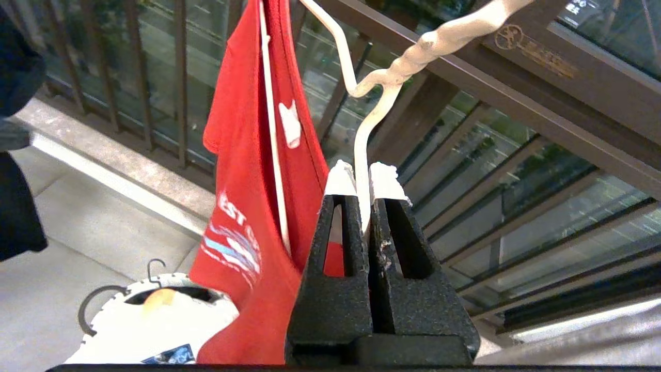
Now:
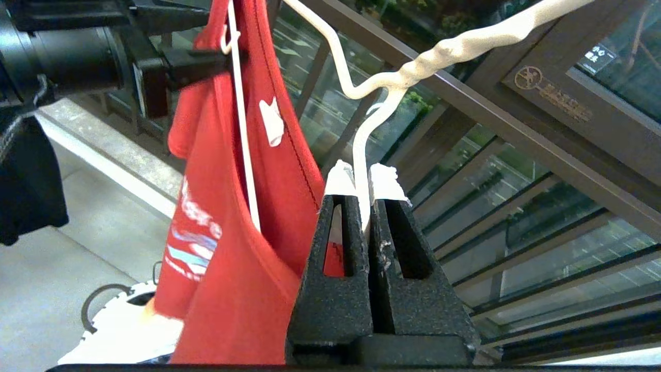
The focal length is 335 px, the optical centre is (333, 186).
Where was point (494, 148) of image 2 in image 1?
[480, 114]
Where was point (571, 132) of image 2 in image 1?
[557, 90]
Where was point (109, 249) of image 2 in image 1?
[103, 251]
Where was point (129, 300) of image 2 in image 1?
[126, 300]
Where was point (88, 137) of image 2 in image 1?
[67, 140]
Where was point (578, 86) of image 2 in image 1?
[561, 41]
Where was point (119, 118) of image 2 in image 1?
[97, 117]
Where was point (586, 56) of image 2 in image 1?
[567, 8]
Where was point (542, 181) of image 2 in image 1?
[529, 144]
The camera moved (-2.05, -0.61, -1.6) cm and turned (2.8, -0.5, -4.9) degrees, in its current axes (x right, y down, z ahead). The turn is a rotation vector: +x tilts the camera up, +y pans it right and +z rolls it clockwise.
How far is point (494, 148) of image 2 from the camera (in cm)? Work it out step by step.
Same point in image 1: (480, 114)
Lens distortion: small
Without the rotation = (480, 114) rotated by (-2.8, 0.5, 4.9) degrees = (487, 144)
Shift in x = 487 - 494 = -7 px, too small to triangulate
Estimated depth ≈ 66.3 cm
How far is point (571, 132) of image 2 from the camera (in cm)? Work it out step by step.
Same point in image 1: (557, 90)
Lens distortion: small
Without the rotation = (557, 90) rotated by (-2.8, 0.5, 4.9) degrees = (565, 126)
Shift in x = 565 - 571 = -6 px, too small to triangulate
Estimated depth ≈ 56.4 cm
